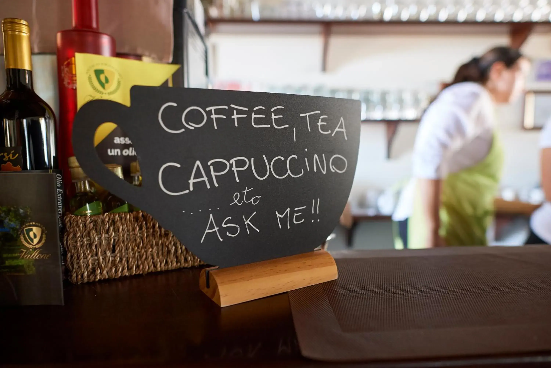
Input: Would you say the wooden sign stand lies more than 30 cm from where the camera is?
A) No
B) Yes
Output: B
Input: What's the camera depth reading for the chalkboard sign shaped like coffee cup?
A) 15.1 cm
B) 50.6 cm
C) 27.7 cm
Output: B
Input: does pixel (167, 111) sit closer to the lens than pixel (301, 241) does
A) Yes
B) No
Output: A
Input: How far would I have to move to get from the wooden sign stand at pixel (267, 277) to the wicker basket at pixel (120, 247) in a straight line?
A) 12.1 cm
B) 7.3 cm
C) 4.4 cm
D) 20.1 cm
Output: D
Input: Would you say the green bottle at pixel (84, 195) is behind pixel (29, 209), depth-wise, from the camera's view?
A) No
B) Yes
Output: B
